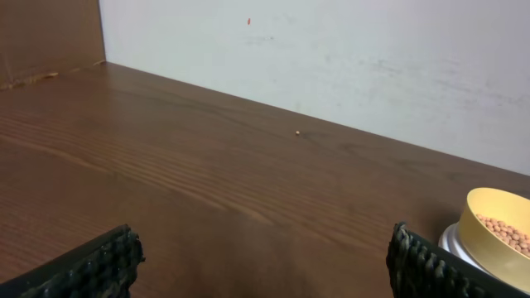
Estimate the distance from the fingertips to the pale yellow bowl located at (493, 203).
13.5 inches

